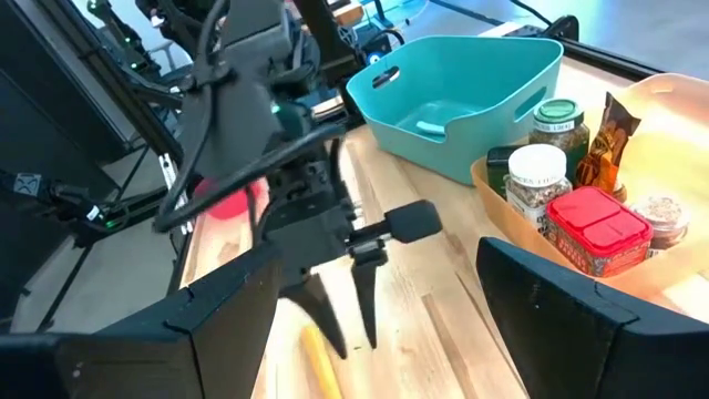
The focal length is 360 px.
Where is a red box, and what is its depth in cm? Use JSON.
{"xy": [599, 233], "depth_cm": 26.5}
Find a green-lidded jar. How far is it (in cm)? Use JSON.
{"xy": [559, 131], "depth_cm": 34.5}
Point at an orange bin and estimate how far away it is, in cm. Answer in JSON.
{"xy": [666, 155], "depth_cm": 39.6}
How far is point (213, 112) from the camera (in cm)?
21.5
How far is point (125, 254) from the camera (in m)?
2.380
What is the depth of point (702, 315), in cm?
27.5
